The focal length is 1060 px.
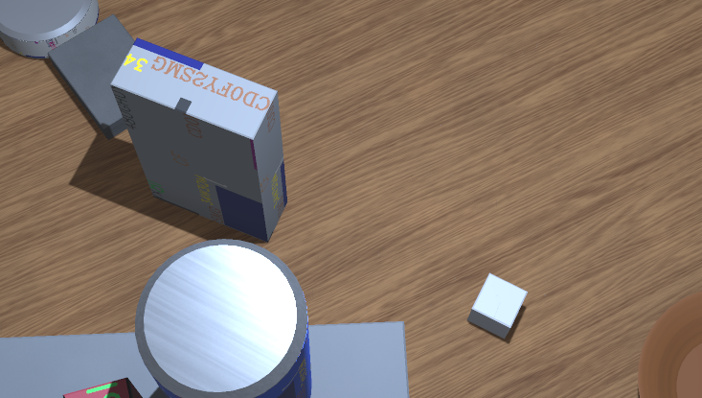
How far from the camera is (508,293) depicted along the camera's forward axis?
76.3 centimetres

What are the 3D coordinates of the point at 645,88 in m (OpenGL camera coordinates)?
(0.243, 0.091, -0.867)

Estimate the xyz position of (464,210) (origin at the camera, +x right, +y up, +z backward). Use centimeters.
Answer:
(8.8, -0.9, -82.1)

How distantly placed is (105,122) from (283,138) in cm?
13.9

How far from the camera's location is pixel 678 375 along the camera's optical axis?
0.77 metres

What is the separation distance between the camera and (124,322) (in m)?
0.78

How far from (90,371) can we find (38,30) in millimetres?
404

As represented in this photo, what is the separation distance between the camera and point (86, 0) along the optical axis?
848 mm

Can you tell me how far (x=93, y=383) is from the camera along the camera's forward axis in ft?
1.69

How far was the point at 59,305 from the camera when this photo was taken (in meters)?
0.79

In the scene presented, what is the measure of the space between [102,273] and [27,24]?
21.0cm

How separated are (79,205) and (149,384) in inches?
13.09

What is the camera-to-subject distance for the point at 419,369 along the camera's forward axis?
772 mm

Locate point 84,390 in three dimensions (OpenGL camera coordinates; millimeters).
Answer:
(-111, -80, -441)

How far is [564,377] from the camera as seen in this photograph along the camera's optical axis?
2.532ft

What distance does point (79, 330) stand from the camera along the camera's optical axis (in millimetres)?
778

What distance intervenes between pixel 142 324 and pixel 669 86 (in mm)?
595
